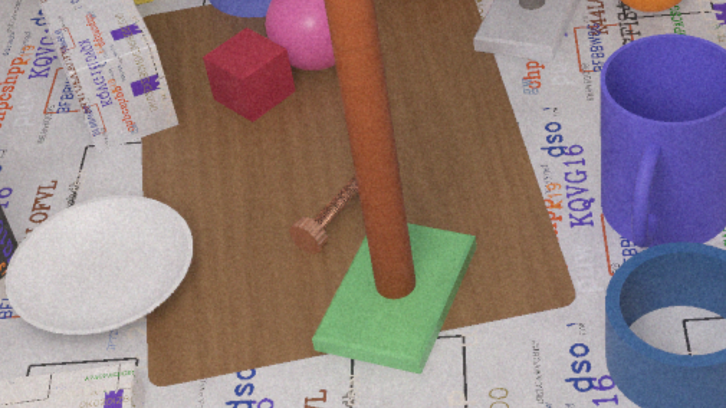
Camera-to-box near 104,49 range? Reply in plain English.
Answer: The box near 104,49 has a depth from the camera of 93.7 cm.
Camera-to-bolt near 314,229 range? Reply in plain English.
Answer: The bolt near 314,229 has a depth from the camera of 86.2 cm.
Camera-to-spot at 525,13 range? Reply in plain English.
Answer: The spot at 525,13 has a depth from the camera of 100.5 cm.
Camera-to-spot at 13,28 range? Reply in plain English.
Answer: The spot at 13,28 has a depth from the camera of 109.8 cm.
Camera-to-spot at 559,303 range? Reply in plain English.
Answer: The spot at 559,303 has a depth from the camera of 82.0 cm.
